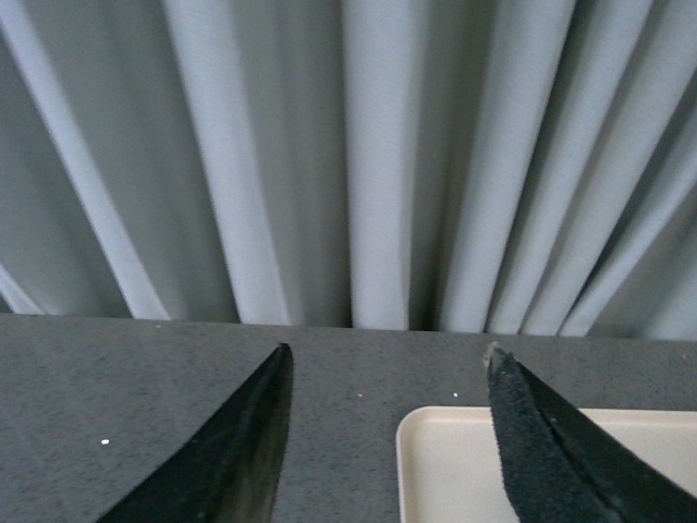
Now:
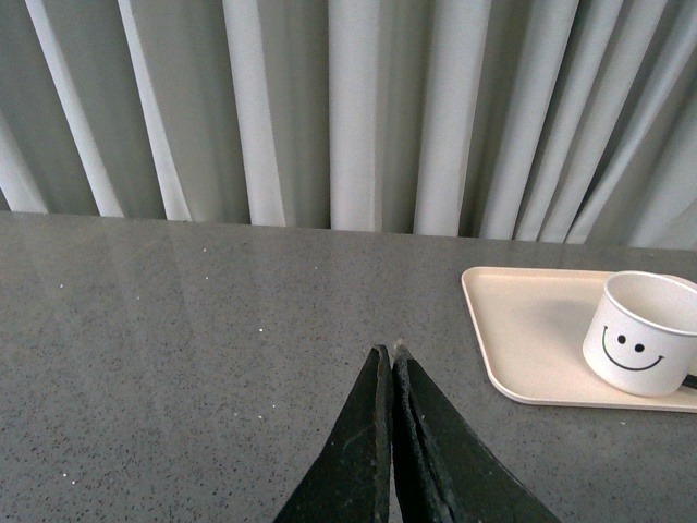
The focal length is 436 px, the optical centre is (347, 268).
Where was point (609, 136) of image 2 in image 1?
[625, 202]
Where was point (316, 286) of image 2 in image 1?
hidden
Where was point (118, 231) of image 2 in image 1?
out of view
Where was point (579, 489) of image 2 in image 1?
out of view
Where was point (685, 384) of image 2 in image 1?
out of view
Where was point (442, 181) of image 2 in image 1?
[379, 260]
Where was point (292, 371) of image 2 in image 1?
out of view
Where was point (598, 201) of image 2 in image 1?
[606, 285]
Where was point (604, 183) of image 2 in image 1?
[617, 262]
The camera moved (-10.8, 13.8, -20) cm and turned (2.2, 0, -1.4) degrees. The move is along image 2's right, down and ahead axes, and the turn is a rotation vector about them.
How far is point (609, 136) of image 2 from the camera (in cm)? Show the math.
Match in image 1: (625, 202)
Lens distortion: small
Without the rotation = (625, 202) rotated by (-2.2, 0, 1.4) degrees = (625, 226)
Parallax in y = 226 - 136 = 90 px
Pixels from centre = 226 - 268 = -42 px
Depth = (focal length * move down - pixels from centre * move ahead) / parallax = (436 * 13.8 - (-42) * (-20)) / 90 = (6016.8 - 840) / 90 = 5176.8 / 90 = 57.5 cm
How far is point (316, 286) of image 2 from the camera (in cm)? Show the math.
Match in image 1: hidden, so can't triangulate
Depth ≈ 55.6 cm
